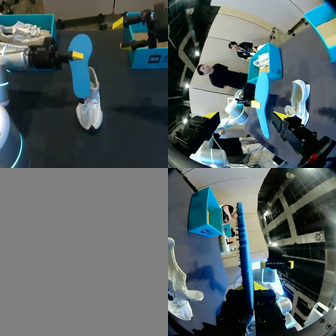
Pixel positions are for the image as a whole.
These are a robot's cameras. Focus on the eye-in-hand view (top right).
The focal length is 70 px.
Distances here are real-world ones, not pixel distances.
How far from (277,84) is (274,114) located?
0.512 meters

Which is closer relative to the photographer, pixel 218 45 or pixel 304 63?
pixel 304 63

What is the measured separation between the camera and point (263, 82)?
25.1cm

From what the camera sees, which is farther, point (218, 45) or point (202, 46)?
point (202, 46)

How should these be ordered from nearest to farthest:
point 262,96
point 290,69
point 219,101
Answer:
point 262,96 → point 290,69 → point 219,101

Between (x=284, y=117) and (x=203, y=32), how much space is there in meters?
5.630

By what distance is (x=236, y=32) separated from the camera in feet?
5.592

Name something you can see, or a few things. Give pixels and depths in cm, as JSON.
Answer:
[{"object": "insole", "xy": [263, 101], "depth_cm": 23.2}]

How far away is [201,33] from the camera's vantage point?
124.75 inches

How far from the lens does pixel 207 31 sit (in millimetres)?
3284

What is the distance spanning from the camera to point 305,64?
1.236ft

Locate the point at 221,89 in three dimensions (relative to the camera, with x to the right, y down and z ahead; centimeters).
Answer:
(-69.7, 13.0, 157.9)

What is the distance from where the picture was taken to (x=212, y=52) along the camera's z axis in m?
1.647

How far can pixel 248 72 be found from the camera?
0.837m

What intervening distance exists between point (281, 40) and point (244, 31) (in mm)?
1073

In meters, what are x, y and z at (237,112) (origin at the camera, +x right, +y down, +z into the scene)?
(-0.092, 0.189, 0.457)

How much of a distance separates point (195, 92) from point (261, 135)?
1572mm

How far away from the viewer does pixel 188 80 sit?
12.679 ft
